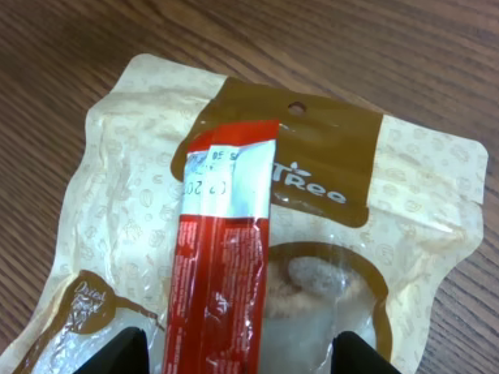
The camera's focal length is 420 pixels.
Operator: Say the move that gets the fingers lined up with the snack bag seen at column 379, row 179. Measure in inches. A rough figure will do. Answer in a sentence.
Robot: Shift it 2 inches to the right and 0 inches up.
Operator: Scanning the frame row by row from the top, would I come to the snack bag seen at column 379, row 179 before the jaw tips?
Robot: Yes.
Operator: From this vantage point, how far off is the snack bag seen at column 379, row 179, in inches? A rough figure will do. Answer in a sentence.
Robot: The snack bag seen at column 379, row 179 sits about 6 inches away.
